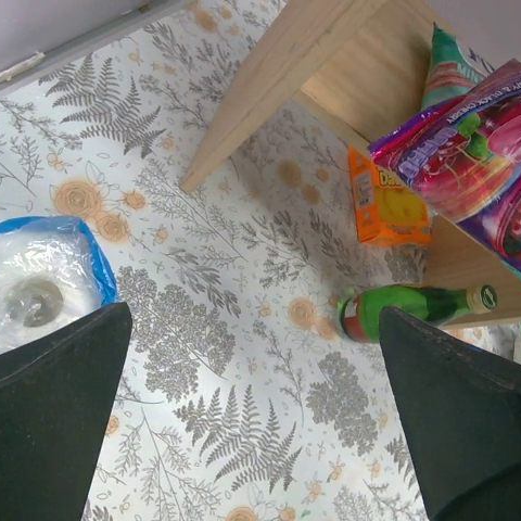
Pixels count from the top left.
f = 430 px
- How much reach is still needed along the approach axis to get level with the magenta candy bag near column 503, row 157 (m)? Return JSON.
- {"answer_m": 0.117}
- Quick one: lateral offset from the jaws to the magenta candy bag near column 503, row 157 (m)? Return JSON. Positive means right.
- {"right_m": 0.139}
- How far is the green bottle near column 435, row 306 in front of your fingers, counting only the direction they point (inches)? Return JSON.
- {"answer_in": 6.6}
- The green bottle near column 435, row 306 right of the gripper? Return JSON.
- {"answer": true}
